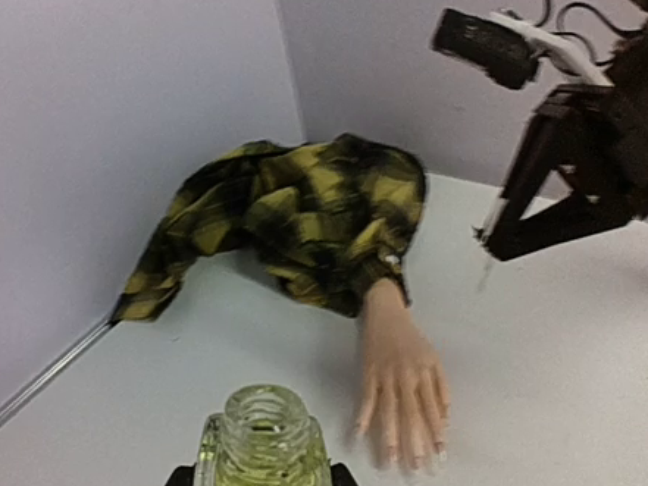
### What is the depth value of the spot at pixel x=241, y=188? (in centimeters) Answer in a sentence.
The spot at pixel x=241, y=188 appears at a camera distance of 71.4cm.

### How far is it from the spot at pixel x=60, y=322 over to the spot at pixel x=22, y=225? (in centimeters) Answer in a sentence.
The spot at pixel x=60, y=322 and the spot at pixel x=22, y=225 are 15.5cm apart.

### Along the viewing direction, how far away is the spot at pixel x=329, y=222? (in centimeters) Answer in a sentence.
The spot at pixel x=329, y=222 appears at a camera distance of 65.3cm.

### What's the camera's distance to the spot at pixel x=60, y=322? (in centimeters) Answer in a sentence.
The range from the camera to the spot at pixel x=60, y=322 is 61.5cm.

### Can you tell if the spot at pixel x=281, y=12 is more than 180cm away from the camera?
No

